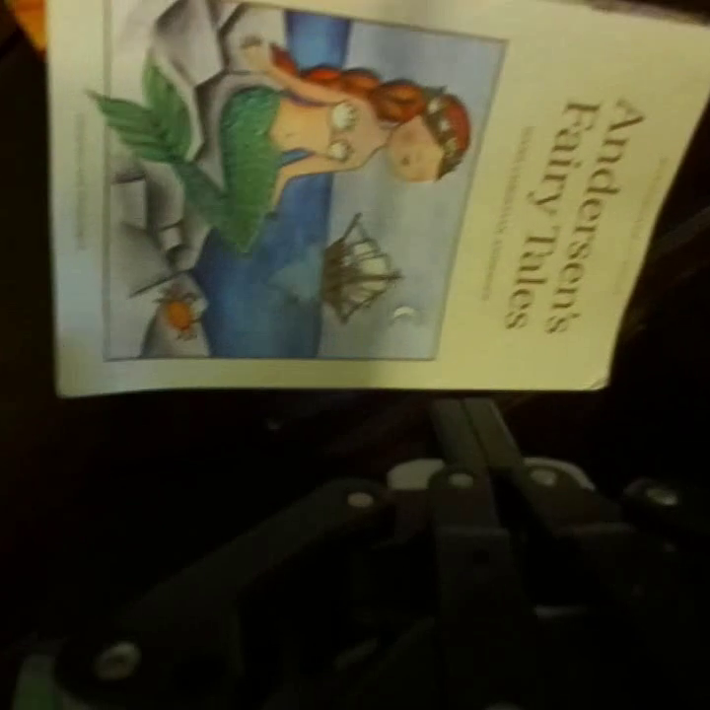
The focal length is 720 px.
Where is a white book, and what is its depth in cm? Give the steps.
Position in the image: (364, 174)
Opposite edges: (51, 198), (665, 198)
Size in the image = 665 - 51 = 614 px
True size ≈ 21.4 cm
Distance = focal length × true size / size in the image = 720 × 21.4 / 614 = 25.1 cm
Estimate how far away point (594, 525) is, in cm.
10.7
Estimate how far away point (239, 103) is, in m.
0.219
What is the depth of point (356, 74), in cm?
22.1
